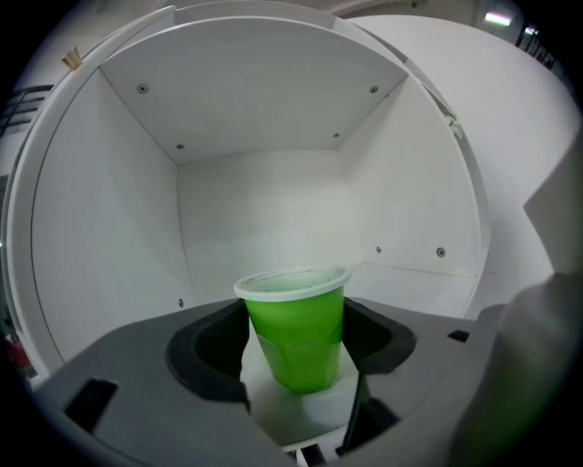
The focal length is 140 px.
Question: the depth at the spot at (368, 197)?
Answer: 267 millimeters

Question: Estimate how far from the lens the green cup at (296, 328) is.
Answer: 57 millimeters

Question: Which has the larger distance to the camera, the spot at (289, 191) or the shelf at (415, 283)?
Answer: The spot at (289, 191)

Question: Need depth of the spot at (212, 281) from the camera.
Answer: 237 millimeters

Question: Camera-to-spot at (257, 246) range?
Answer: 262 millimeters

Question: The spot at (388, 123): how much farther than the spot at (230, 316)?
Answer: 110 millimeters

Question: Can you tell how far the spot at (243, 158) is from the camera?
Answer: 264 millimeters

